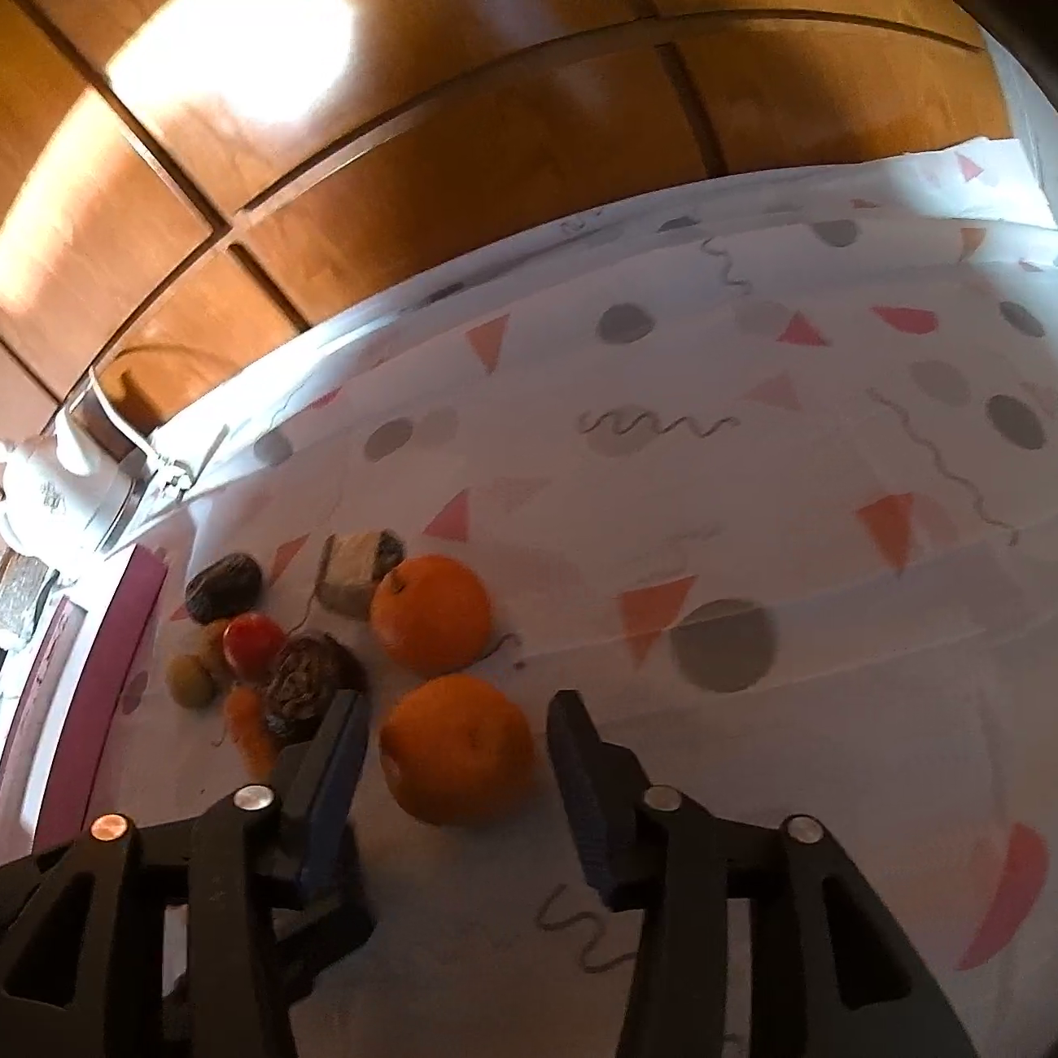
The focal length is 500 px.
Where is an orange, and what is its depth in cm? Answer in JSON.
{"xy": [456, 744], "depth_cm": 11.5}
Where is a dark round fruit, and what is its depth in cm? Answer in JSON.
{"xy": [225, 589], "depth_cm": 22.6}
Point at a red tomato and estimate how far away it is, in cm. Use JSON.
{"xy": [252, 640], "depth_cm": 19.5}
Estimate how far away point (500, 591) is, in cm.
17.3
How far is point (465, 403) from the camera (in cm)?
25.1
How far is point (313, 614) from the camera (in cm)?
21.5
